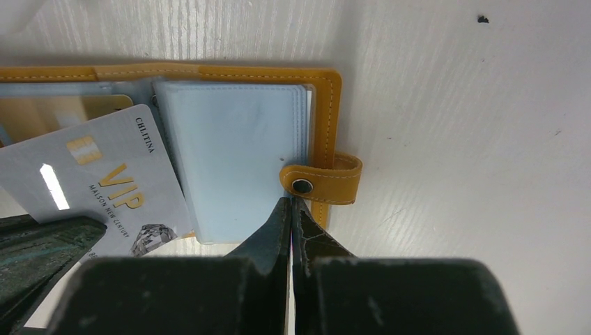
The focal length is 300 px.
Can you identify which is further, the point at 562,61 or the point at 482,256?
the point at 482,256

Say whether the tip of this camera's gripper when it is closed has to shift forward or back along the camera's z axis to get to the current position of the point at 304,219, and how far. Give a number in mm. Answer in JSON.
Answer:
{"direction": "back", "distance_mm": 40}

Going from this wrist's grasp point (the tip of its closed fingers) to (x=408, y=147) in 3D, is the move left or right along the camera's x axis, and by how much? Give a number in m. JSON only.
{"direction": "right", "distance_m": 0.057}

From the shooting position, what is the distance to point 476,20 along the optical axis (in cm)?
11.3

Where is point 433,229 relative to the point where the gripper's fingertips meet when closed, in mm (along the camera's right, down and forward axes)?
(84, 20, 29)

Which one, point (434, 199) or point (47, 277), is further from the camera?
point (434, 199)

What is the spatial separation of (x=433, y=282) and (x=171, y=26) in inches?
4.93

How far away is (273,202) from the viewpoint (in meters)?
0.152

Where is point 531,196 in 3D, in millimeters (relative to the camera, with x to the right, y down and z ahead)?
(129, 15, 162)

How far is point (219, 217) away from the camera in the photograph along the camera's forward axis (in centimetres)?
15.9

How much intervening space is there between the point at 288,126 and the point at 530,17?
0.100 metres

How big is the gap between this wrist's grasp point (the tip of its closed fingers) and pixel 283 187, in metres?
0.014

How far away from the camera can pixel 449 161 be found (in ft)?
0.492

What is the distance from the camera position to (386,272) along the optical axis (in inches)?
1.29

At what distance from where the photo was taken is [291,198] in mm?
142

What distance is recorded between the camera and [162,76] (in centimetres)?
12.0

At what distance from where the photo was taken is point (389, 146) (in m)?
0.146

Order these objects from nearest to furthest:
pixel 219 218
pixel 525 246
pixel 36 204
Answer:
pixel 36 204 → pixel 219 218 → pixel 525 246

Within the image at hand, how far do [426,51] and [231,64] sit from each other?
79mm

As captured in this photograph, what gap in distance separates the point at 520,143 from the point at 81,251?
20.6cm

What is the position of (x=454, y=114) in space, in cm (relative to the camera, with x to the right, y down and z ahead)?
(7.2, -2.5, 13.5)

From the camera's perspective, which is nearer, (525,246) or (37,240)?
(37,240)

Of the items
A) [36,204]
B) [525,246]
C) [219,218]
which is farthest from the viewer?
[525,246]

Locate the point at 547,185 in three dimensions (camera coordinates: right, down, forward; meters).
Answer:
(0.134, 0.009, 0.157)

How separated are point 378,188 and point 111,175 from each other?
0.126 metres

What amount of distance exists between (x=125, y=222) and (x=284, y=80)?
9.7 centimetres

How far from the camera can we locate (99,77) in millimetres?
117
